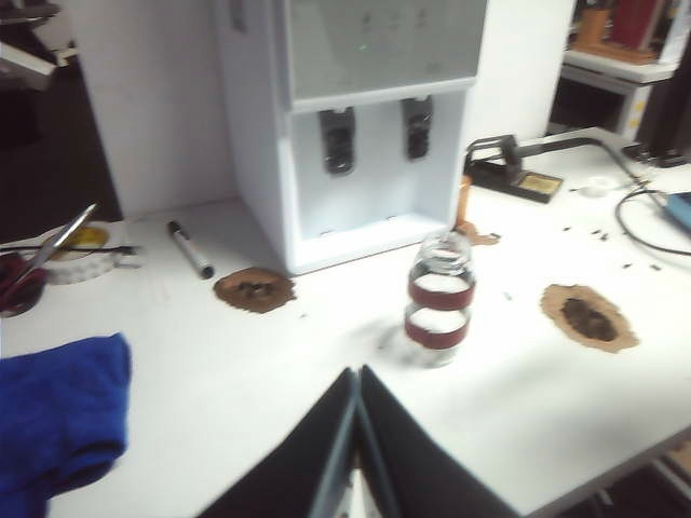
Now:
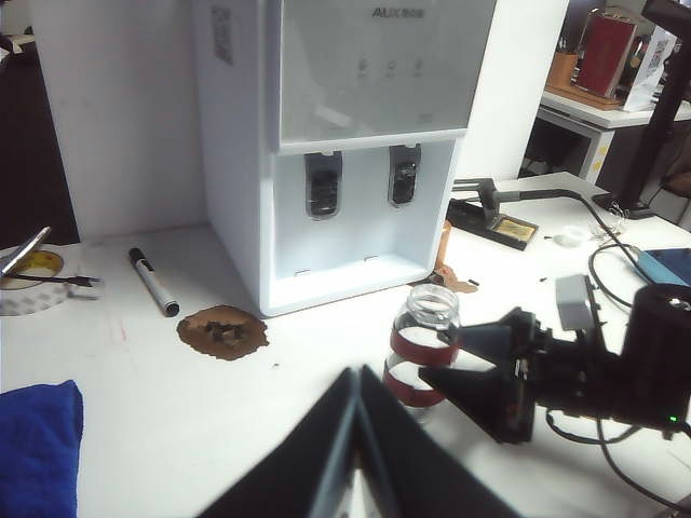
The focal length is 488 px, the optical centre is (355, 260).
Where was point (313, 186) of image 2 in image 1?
[329, 143]
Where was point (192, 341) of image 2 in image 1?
[227, 299]
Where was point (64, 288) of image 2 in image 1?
[110, 258]
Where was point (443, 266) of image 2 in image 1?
[464, 222]
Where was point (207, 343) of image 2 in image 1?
[240, 300]
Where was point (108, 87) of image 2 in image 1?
[138, 70]
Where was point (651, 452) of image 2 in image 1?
[673, 381]
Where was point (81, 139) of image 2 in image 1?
[117, 121]
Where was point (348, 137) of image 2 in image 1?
[357, 92]
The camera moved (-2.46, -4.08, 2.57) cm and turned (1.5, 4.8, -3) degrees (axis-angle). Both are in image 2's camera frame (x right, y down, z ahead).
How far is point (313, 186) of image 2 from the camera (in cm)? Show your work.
In image 1: (329, 143)
Lens distortion: small
Without the rotation = (329, 143) rotated by (-1.5, -4.8, 3) degrees = (294, 153)
Parallax in y = 153 - 186 = -33 px
Pixels from centre = 153 - 260 = -107 px
Depth = (focal length · move down - pixels from centre · move ahead) / parallax = (488 · (-4.08) - (-107) · 2.57) / (-33) = (-1991.04 - (-274.99)) / (-33) = -1716.05 / (-33) = 52.0 cm
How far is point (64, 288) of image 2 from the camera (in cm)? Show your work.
In image 1: (110, 258)
Lens distortion: small
Without the rotation = (110, 258) rotated by (-1.5, -4.8, 3) degrees = (57, 256)
Parallax in y = 256 - 288 = -32 px
Pixels from centre = 256 - 260 = -4 px
Depth = (focal length · move down - pixels from centre · move ahead) / parallax = (488 · (-4.08) - (-4) · 2.57) / (-32) = (-1991.04 - (-10.28)) / (-32) = -1980.76 / (-32) = 61.9 cm
